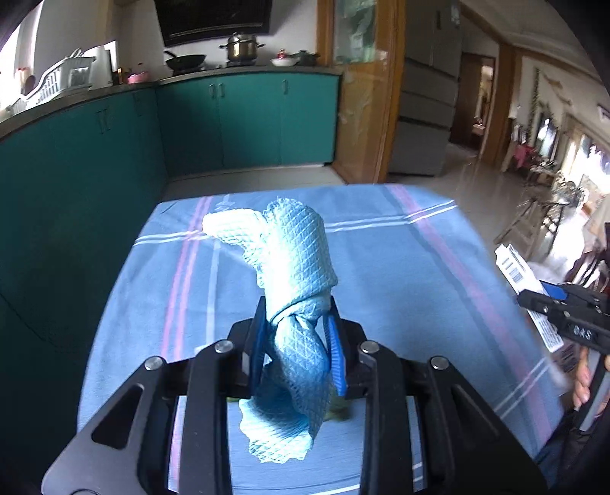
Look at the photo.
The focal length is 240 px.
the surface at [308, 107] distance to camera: 4.7 feet.
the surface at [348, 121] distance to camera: 4.7 feet.
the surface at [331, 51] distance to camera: 4.5 feet.
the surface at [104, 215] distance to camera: 2.2 feet.
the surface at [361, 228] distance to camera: 1.1 feet.
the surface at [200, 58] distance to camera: 3.9 feet.
